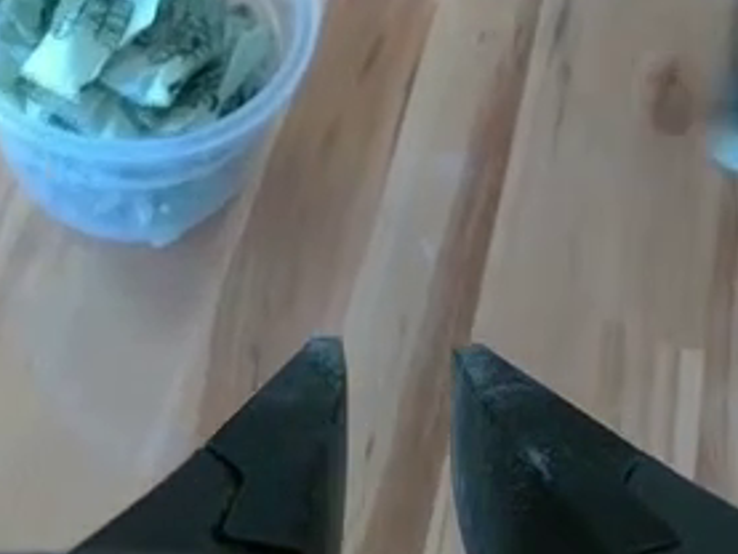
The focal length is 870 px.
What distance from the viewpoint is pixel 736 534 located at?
64 mm

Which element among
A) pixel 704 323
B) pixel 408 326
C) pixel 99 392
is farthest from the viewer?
pixel 704 323

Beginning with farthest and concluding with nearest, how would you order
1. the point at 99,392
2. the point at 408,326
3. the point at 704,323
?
1. the point at 704,323
2. the point at 408,326
3. the point at 99,392

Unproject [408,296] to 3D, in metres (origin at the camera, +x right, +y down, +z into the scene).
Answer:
(0.014, 0.007, 0.309)

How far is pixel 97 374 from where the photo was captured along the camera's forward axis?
0.899 feet

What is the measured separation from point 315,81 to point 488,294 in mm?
107

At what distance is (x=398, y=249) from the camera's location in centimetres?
31.6

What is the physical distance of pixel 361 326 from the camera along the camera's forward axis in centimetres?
30.1

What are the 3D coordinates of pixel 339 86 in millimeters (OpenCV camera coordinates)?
(-12, -75, 338)

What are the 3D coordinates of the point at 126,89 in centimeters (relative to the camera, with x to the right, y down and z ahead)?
(-6.4, -4.9, 22.2)

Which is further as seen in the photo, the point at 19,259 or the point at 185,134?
the point at 19,259

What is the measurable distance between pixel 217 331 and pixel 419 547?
0.312ft

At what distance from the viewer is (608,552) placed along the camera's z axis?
65mm

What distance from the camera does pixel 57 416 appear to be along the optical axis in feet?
0.873

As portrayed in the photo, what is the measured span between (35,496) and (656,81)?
0.970 ft

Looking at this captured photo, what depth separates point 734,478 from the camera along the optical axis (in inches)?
12.23

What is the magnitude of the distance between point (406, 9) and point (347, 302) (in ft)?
0.449

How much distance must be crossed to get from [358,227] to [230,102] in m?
0.093

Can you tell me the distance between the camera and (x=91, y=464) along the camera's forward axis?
26.3 cm

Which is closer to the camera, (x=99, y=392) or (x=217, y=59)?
(x=217, y=59)

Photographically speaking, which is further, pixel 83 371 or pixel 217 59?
pixel 83 371

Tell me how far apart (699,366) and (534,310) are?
0.065 m

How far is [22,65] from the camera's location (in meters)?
0.221
